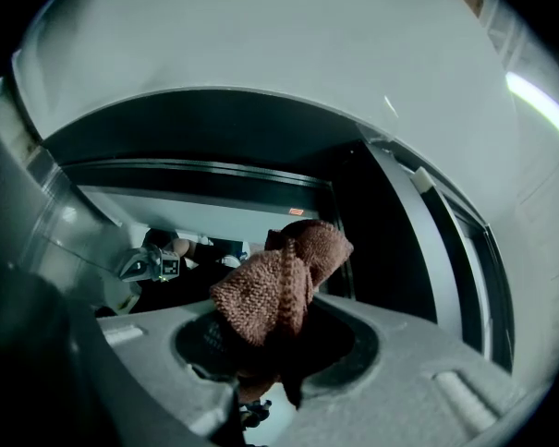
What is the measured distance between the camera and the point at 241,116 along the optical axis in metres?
0.14

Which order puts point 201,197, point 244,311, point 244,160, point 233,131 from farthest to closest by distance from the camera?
point 201,197 → point 244,160 → point 233,131 → point 244,311

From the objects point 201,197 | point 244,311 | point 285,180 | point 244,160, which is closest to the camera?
point 244,311

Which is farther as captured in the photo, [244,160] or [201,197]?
[201,197]

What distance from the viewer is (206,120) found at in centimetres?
14.1

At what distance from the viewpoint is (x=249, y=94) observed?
120 millimetres

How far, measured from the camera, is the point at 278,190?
0.25 meters

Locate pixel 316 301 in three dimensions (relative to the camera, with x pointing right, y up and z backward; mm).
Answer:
(25, -53, -87)

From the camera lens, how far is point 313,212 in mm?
305

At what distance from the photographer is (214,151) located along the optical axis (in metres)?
0.18

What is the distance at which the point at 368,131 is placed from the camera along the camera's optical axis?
5.75 inches

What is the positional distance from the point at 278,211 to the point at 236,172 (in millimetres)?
134

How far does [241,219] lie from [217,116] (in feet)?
0.81

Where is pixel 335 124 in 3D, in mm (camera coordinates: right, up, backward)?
(70, 123, -145)

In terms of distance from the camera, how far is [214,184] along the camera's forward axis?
0.24 meters

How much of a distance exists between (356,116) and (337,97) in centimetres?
4.0

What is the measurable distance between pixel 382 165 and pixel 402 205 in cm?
5.7

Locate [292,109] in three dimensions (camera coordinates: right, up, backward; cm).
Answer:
(1.5, 13.2, -13.5)

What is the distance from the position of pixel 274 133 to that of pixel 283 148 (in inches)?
0.94

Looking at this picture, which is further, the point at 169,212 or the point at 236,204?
the point at 169,212

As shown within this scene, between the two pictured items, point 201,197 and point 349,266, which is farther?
point 201,197

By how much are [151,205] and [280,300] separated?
1.419 feet

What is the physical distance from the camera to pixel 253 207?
29.9cm
